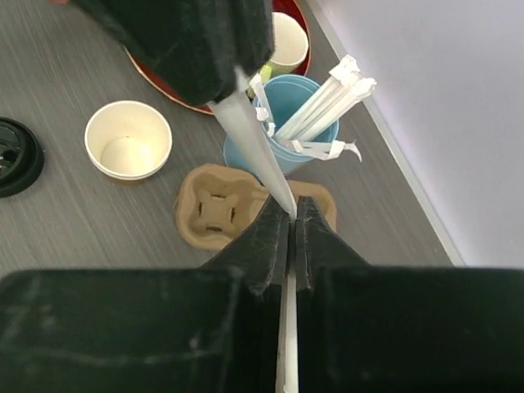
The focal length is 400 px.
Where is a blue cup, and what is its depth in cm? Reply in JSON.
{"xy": [289, 91], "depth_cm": 51.0}
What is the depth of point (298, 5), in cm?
73.3
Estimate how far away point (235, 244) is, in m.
0.094
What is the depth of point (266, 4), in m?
0.081
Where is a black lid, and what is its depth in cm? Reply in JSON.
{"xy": [6, 150], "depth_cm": 43.8}
